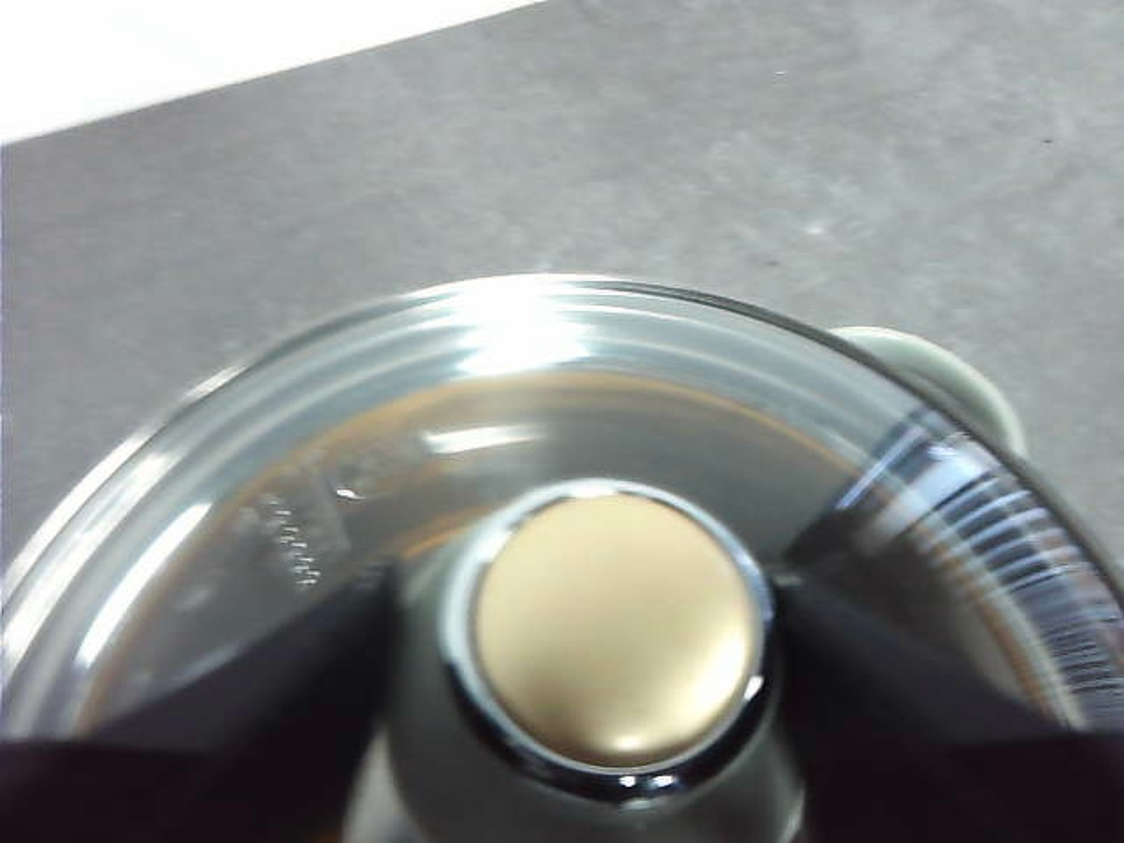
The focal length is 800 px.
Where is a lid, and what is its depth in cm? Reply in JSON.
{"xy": [418, 438], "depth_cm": 19.8}
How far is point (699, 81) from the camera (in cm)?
53.0
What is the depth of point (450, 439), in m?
0.196
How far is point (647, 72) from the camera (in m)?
0.534
